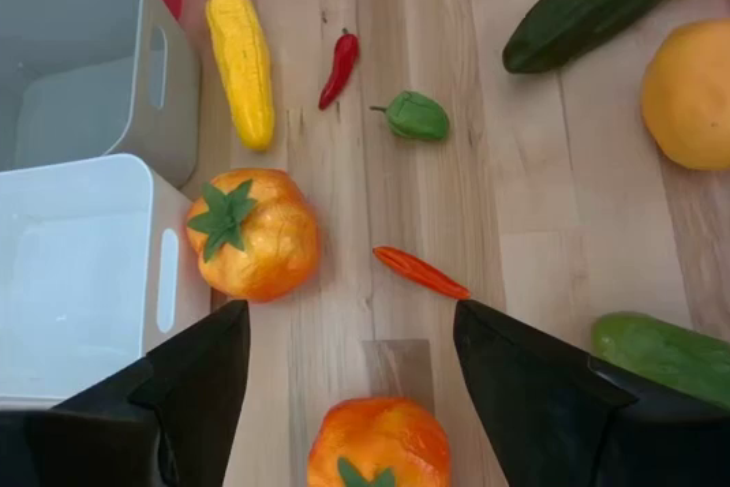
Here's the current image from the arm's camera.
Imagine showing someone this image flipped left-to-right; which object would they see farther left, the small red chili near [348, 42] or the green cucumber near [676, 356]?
The green cucumber.
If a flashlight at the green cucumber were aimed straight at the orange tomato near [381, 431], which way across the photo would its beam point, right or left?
Left.
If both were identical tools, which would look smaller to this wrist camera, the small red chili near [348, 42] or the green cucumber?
The small red chili.
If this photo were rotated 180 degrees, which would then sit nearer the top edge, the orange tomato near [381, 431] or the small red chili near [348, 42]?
The orange tomato.
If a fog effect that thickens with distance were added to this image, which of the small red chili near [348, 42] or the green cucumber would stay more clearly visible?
The green cucumber.
